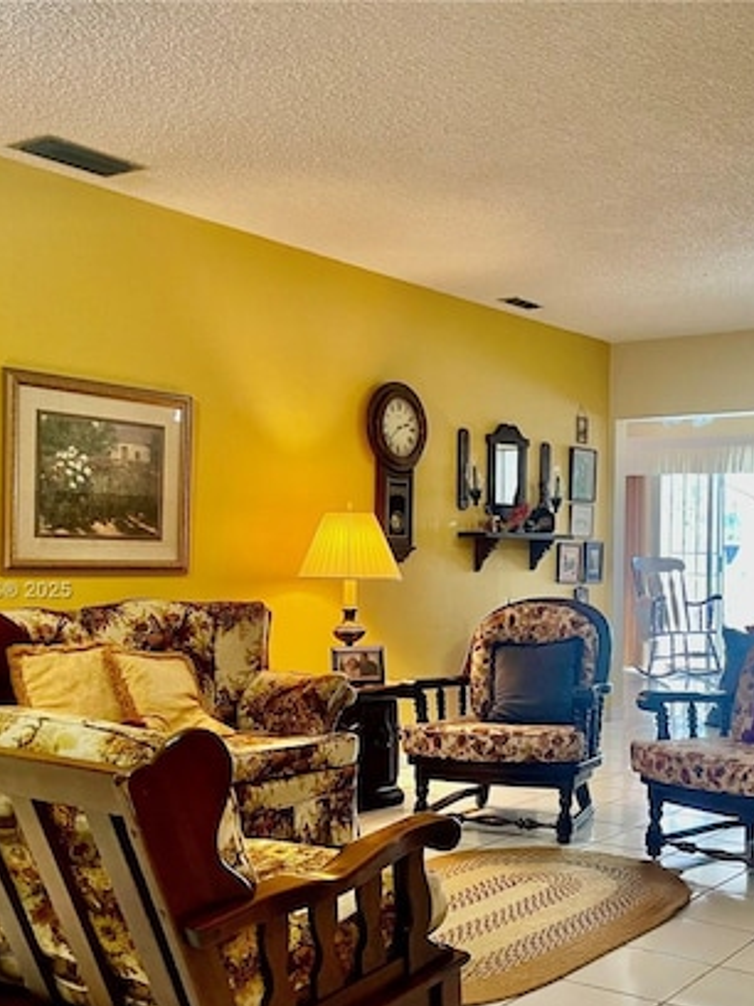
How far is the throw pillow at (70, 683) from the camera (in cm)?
371.5
